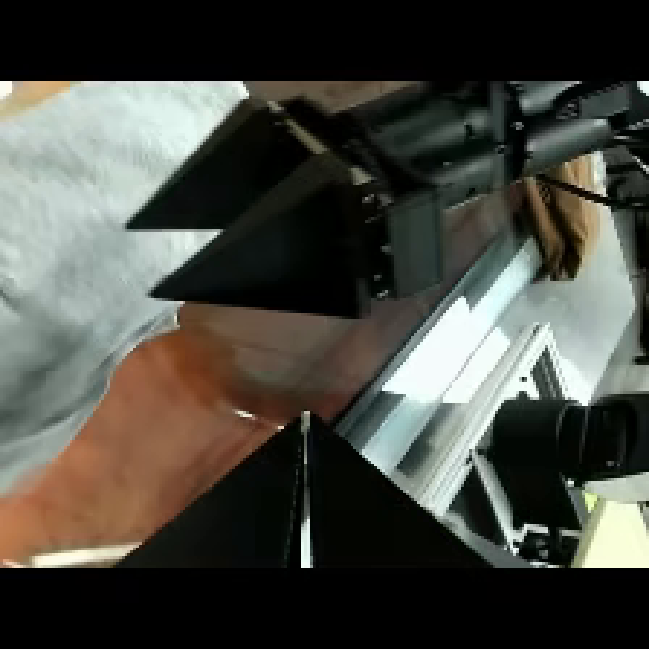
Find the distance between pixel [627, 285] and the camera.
Relative to the camera, pixel [627, 285] sits at a depth of 1112 mm.
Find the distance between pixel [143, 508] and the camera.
Relative to the camera, pixel [143, 508] sits at a depth of 446 mm.
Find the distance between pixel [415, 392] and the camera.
Relative to the camera, pixel [415, 392] sits at a depth of 659 mm.
